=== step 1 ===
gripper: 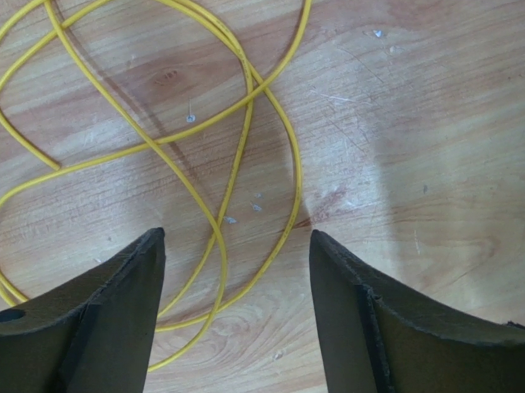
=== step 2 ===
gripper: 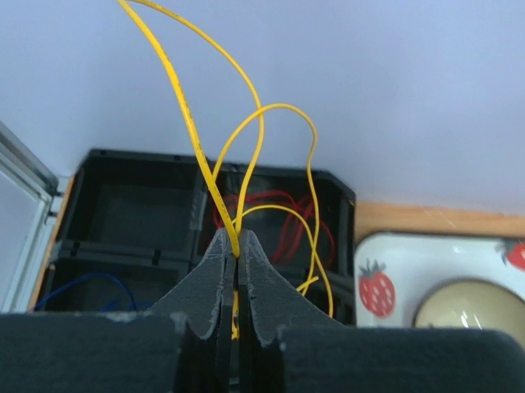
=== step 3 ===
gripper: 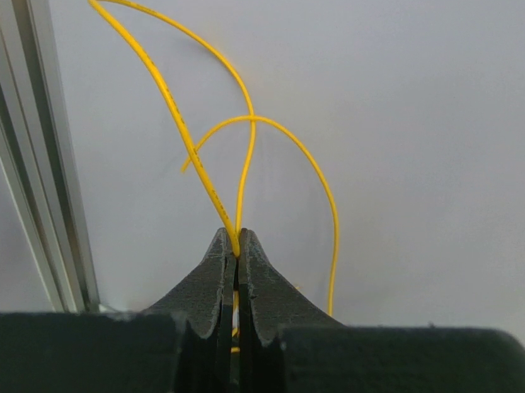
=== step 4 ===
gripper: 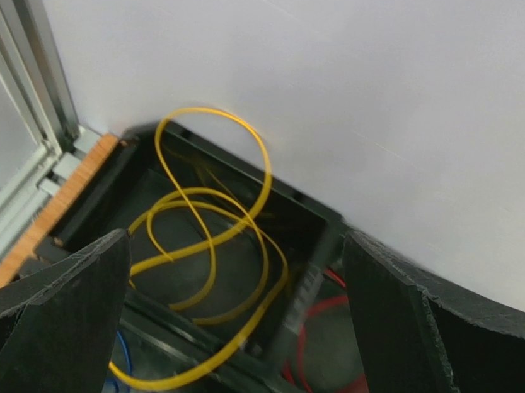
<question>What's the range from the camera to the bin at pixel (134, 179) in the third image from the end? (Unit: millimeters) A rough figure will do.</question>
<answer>515</answer>
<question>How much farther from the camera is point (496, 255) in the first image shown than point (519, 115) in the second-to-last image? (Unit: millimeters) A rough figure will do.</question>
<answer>23</answer>
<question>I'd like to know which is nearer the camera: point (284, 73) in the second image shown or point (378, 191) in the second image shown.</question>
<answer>point (284, 73) in the second image shown</answer>
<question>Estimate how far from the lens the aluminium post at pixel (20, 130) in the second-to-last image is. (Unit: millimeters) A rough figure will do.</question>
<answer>221</answer>
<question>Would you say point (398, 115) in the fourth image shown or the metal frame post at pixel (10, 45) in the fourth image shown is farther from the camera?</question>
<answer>metal frame post at pixel (10, 45) in the fourth image shown</answer>
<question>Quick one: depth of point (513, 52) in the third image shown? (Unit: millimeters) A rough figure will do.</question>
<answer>133</answer>
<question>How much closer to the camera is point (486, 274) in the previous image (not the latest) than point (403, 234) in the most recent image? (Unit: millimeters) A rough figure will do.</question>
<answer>80</answer>
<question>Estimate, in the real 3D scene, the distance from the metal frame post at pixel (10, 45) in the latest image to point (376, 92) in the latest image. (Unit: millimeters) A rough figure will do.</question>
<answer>224</answer>
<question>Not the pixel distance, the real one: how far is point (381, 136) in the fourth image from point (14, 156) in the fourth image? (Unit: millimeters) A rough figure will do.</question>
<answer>313</answer>
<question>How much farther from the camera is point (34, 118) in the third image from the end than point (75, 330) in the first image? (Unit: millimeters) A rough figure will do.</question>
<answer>358</answer>
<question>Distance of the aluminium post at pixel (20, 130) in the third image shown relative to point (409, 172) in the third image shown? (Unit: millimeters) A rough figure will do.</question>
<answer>205</answer>
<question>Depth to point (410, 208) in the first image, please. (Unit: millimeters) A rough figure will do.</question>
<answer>159</answer>
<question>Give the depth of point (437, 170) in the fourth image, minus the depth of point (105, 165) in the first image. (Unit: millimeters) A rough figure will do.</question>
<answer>69</answer>
